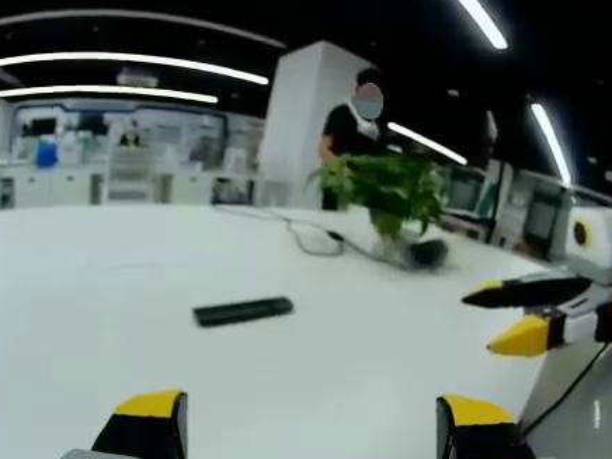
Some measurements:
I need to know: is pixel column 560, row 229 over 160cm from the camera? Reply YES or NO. YES
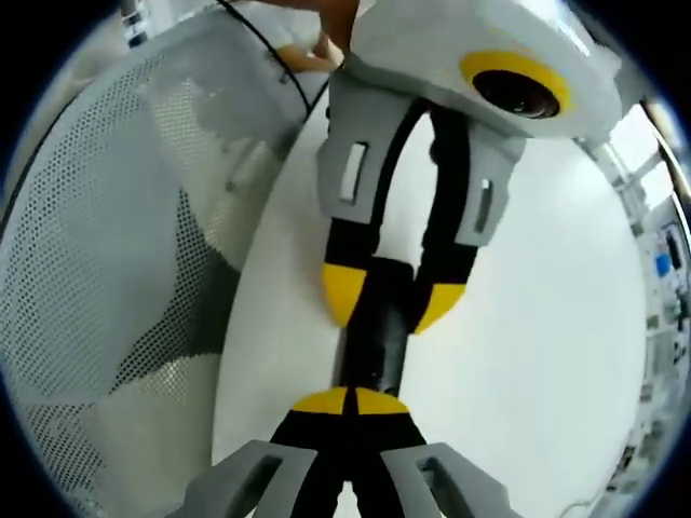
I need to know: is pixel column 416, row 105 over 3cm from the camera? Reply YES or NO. YES
